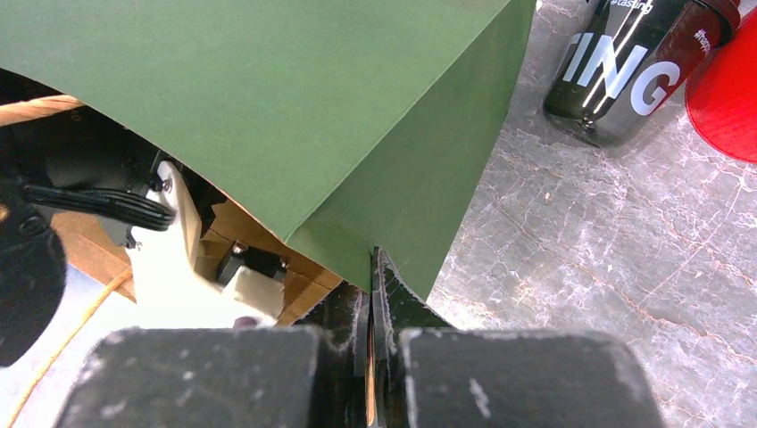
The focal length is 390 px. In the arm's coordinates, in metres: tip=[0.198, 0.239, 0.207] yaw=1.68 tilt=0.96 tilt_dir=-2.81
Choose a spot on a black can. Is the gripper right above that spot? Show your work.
Black can: pixel (647, 39)
Going straight down, the gripper lands at: (372, 258)
Offset right in the image ≈ 0.133 m
Offset up in the image ≈ 0.124 m
Image right, in the arm's axes = (cos(yaw), sin(yaw)) = (cos(1.68), sin(1.68)) = (-0.109, 0.994)
Image up, in the arm's axes = (-sin(yaw), cos(yaw)) = (-0.994, -0.109)
Move = offset right × image right + offset up × image up = 0.133 × (-0.109, 0.994) + 0.124 × (-0.994, -0.109) = (-0.138, 0.119) m
Target = tip + move = (0.198, 0.239) + (-0.138, 0.119) = (0.060, 0.358) m
Length of the move = √((-0.138)² + 0.119²) = 0.182 m
Lined up (within 0.02 m)? 0.182 ≥ 0.02, so no
